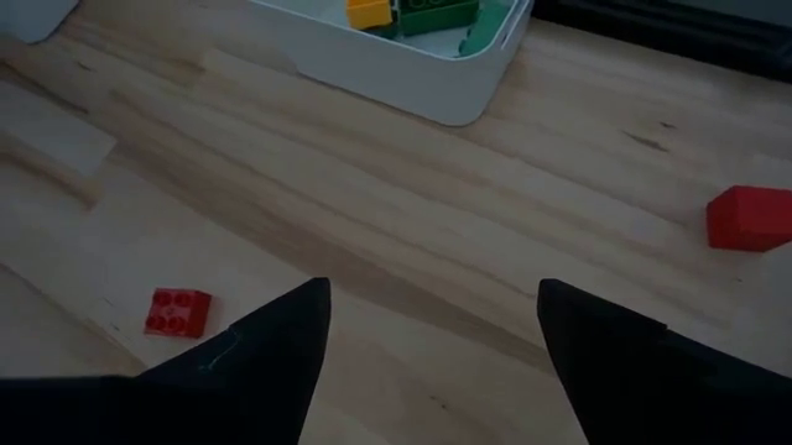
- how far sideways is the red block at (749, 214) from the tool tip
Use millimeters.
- Right: 191 mm.
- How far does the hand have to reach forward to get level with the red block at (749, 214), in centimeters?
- Approx. 12.2 cm.
